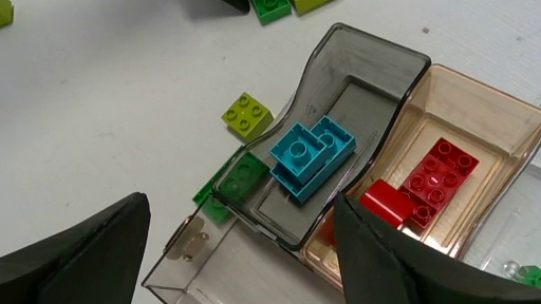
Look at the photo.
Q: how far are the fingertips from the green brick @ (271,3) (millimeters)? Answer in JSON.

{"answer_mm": 308}

